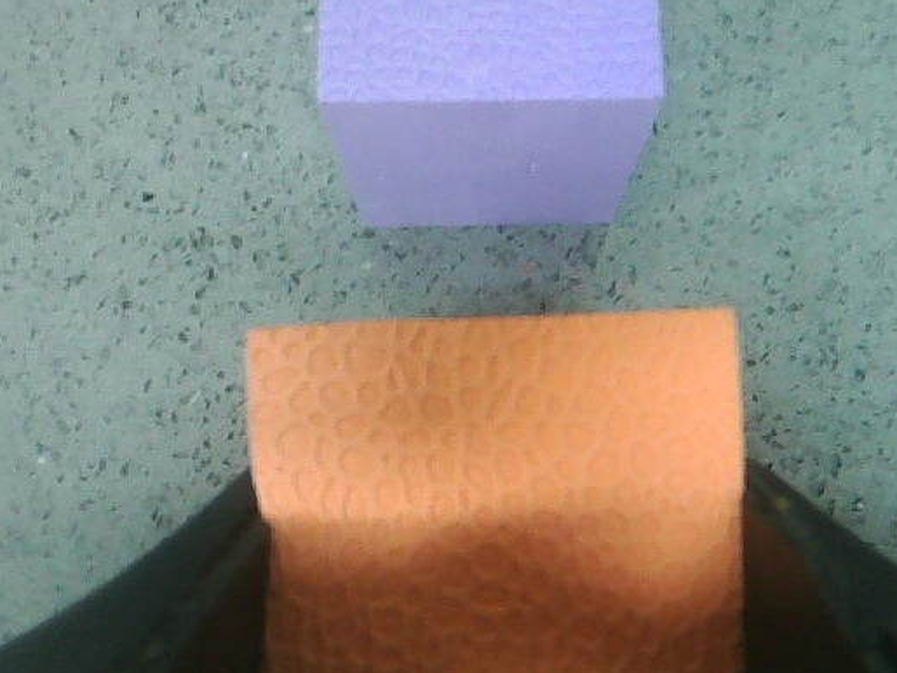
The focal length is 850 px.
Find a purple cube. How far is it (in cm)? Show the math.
Pixel: (492, 72)
Edge pixels: (319, 84), (662, 84)
Size in pixels = 662 - 319 = 343 px
Actual size ≈ 5.9 cm
Distance = focal length × actual size / size in pixels = 850 × 5.9 / 343 = 14.6 cm
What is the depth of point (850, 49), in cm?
21.6
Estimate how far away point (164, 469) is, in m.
0.187
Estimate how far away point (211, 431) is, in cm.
19.0
